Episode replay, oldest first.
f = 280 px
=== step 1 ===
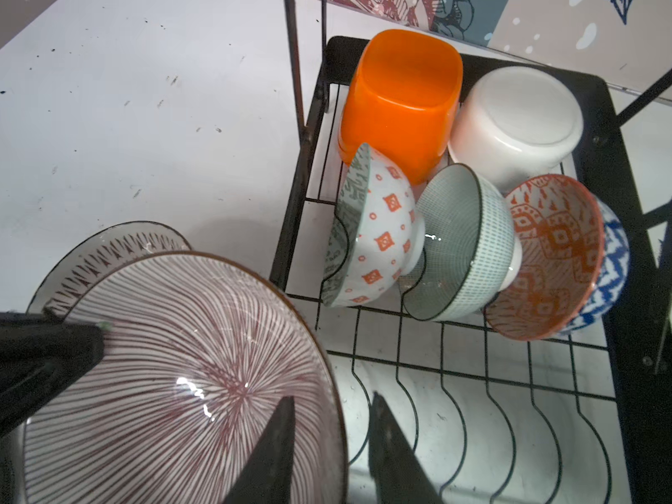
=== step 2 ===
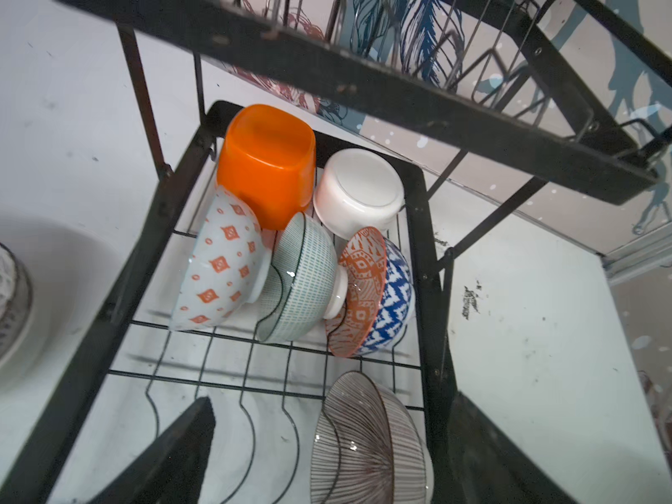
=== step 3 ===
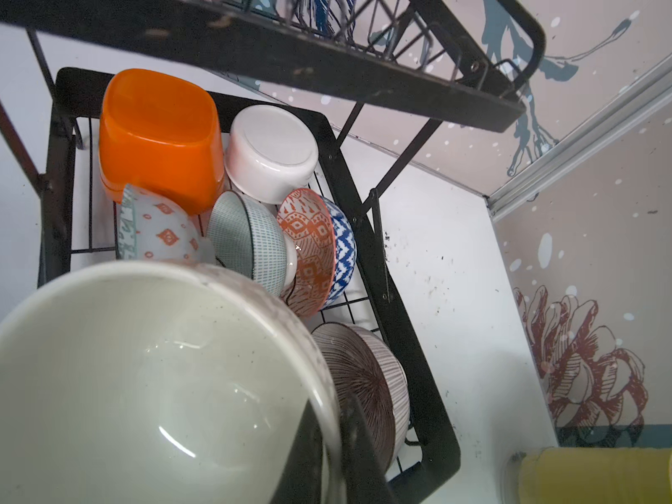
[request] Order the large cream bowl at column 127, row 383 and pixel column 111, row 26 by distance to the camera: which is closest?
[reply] Pixel column 111, row 26
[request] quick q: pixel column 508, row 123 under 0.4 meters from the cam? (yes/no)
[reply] Yes
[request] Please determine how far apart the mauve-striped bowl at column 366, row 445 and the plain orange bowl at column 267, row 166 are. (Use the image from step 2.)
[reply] 0.247 meters
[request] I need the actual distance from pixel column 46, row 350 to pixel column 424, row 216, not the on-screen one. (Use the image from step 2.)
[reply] 0.386 meters
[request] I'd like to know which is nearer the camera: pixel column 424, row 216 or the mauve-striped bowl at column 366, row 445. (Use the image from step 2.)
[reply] The mauve-striped bowl at column 366, row 445
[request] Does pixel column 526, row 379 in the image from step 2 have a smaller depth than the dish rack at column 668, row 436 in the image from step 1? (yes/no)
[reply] No
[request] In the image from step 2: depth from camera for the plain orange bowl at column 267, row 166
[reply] 0.265 meters
